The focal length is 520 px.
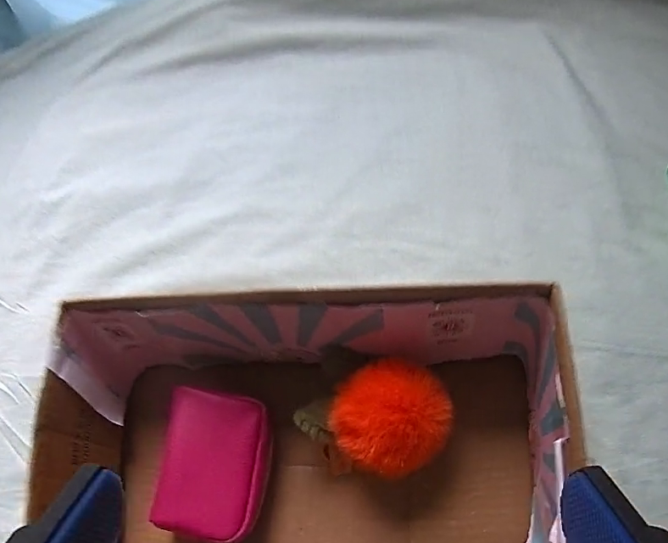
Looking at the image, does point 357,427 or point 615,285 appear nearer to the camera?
point 357,427

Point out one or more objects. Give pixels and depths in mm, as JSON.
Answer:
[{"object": "cardboard box", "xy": [75, 433], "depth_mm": 310}, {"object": "orange pompom", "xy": [390, 418], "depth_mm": 284}, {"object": "pink pouch", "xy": [213, 476], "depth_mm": 304}, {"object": "sheet", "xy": [337, 126], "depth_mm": 481}]

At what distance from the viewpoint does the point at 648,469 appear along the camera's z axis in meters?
0.290

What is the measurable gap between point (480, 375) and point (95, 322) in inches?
10.57

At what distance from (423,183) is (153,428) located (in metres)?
0.293

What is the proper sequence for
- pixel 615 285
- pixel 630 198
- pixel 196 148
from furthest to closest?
pixel 196 148, pixel 630 198, pixel 615 285

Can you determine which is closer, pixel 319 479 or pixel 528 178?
pixel 319 479

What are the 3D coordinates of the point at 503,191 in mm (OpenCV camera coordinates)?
(140, -68, 415)

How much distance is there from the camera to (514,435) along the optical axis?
0.320 m

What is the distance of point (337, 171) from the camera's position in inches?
17.89

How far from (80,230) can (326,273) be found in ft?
0.864

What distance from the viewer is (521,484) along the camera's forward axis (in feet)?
0.997

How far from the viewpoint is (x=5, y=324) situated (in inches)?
17.53

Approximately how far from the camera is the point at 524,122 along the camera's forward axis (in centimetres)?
44.6

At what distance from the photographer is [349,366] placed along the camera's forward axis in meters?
0.330

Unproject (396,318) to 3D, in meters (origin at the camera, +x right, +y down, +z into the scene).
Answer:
(0.036, 0.027, 0.299)

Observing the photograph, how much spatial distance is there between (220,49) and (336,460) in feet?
1.515

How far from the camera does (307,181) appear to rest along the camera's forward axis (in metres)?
0.456
